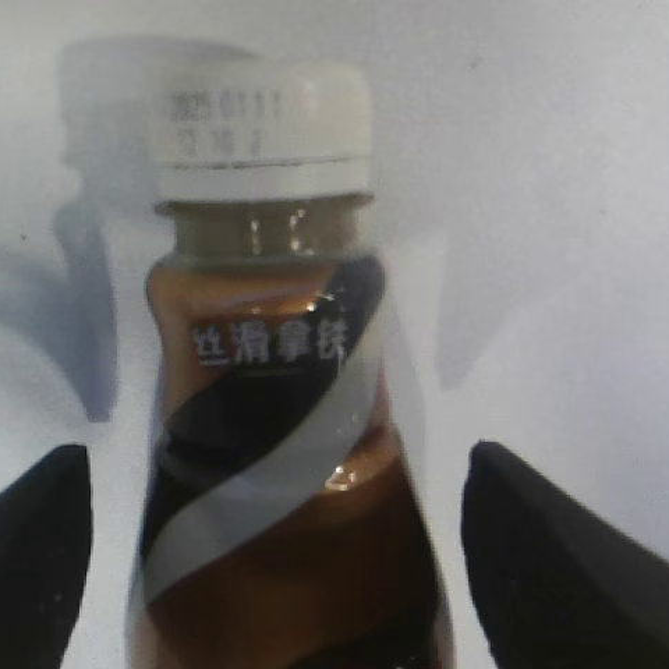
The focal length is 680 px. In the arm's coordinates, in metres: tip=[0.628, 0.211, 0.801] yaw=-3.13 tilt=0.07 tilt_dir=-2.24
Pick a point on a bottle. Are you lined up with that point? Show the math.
Bottle: pixel (285, 558)
Spot straight below the gripper: (278, 491)
Gap right in the picture ≈ -0.001 m
Gap up in the picture ≈ 0.006 m (measured in the arm's xy plane; from this camera angle, the point appears below the landing spot)
Picture right, in the arm's axes = (cos(yaw), sin(yaw)) = (cos(-3.13), sin(-3.13)) = (-1.000, -0.012)
Picture up, in the arm's axes = (-sin(yaw), cos(yaw)) = (0.012, -1.000)
Move = gap right × picture right + gap up × picture up = -0.001 × (-1.000, -0.012) + 0.006 × (0.012, -1.000) = (0.001, -0.006) m
Goal = tip + move = (0.628, 0.211) + (0.001, -0.006) = (0.629, 0.205) m
Distance to move = √(0.001² + (-0.006)²) = 0.006 m
Lined up (within 0.02 m)? 0.006 < 0.02, so yes
